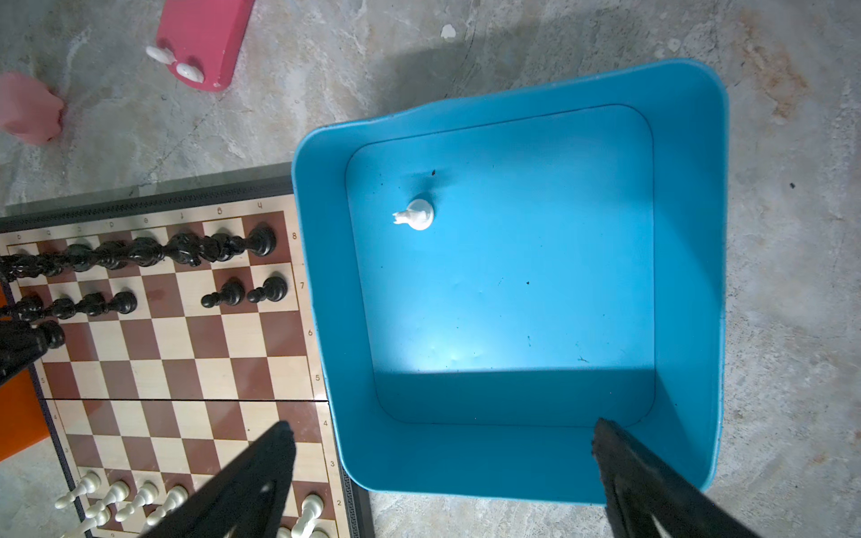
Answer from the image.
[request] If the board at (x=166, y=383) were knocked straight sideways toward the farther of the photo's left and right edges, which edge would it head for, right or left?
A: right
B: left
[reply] A
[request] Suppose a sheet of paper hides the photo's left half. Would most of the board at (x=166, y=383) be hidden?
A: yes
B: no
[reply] A
